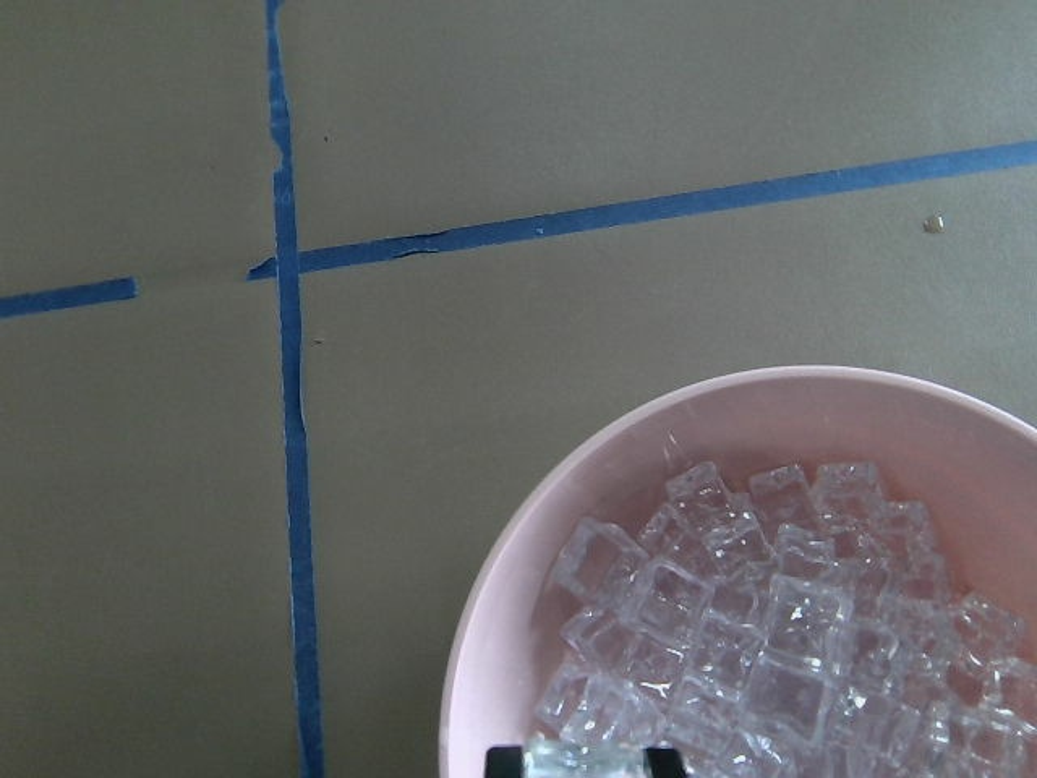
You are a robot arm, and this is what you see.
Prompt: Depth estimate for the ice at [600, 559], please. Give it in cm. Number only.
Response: 26.0

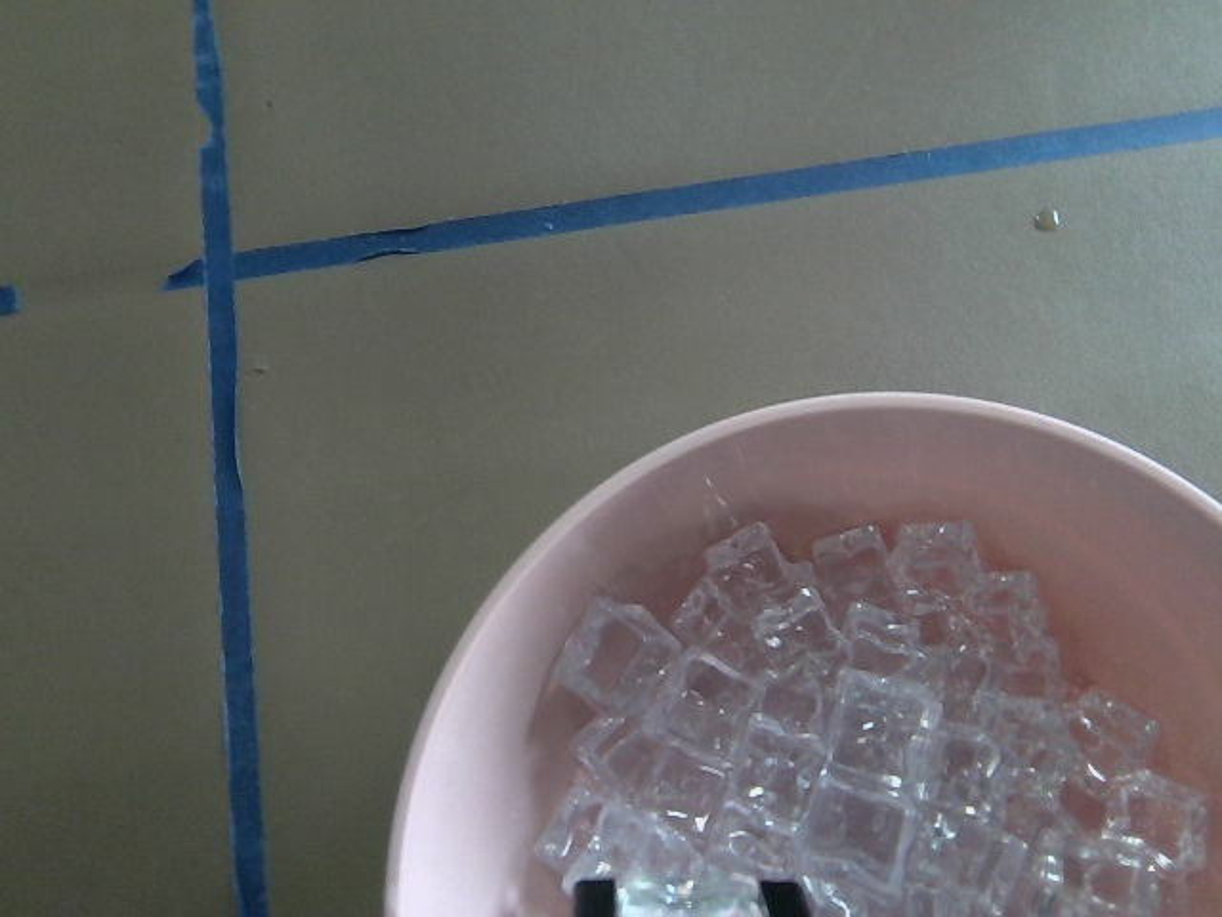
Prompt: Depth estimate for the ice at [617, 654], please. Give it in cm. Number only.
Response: 23.4

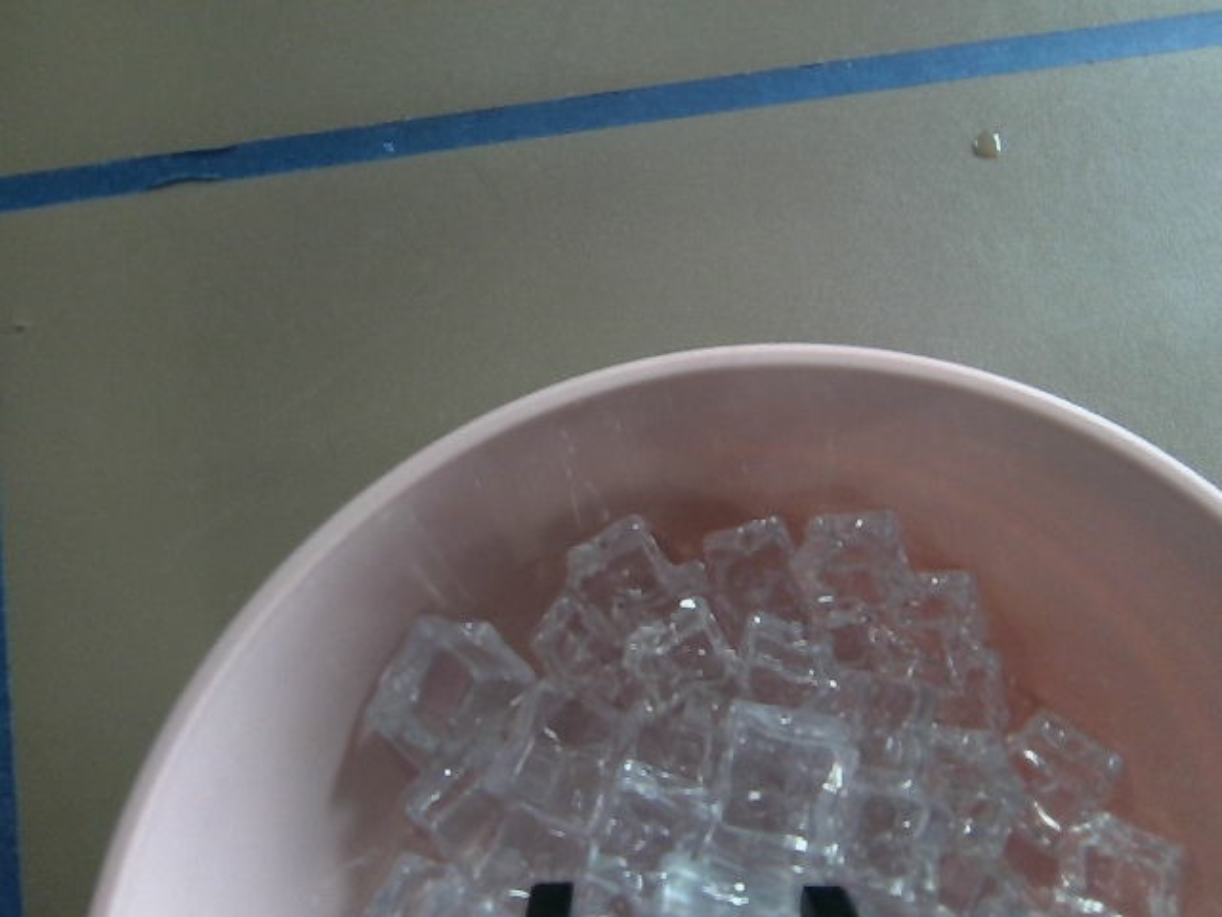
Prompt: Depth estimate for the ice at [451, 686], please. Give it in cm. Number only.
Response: 18.2

